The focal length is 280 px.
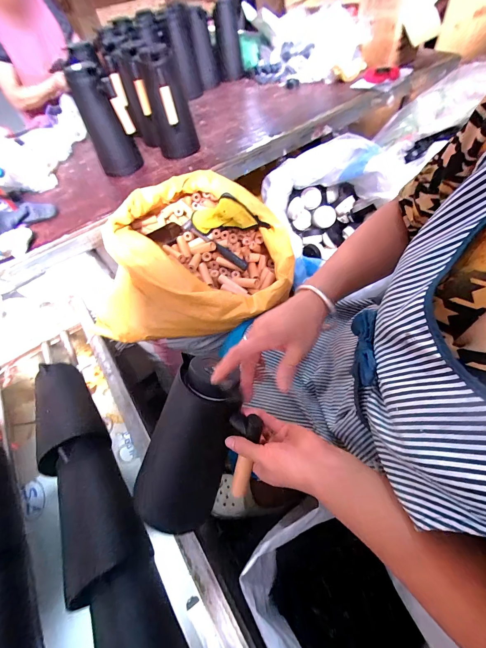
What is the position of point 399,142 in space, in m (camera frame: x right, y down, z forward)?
(0.614, -0.714, 1.087)

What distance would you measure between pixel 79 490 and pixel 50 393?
0.764ft

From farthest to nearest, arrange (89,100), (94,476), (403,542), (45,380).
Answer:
(89,100)
(45,380)
(94,476)
(403,542)

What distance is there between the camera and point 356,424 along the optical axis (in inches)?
14.56

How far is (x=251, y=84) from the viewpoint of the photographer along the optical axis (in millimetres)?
1076

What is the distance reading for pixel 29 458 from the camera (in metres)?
0.823

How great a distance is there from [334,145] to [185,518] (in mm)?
954

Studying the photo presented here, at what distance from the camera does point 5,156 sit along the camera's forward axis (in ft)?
3.494

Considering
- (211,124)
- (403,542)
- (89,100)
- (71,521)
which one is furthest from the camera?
(211,124)

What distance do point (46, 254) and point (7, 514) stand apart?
58.3 cm

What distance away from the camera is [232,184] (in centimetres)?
71.8

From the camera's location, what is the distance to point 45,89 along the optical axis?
1134mm

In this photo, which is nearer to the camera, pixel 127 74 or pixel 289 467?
pixel 289 467

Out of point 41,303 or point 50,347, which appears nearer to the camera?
point 41,303

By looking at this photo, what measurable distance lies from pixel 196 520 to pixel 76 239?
0.695 metres

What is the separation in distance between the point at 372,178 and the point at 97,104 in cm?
76.2

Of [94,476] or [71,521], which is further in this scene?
[94,476]

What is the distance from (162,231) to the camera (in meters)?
0.794

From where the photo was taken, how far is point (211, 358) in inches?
15.59

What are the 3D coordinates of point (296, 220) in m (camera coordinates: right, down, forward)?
(0.181, -0.352, 0.942)

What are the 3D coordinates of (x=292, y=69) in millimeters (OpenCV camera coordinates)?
(182, -940, 1022)

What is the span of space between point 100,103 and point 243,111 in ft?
1.594

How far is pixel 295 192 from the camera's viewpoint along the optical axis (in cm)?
88.3
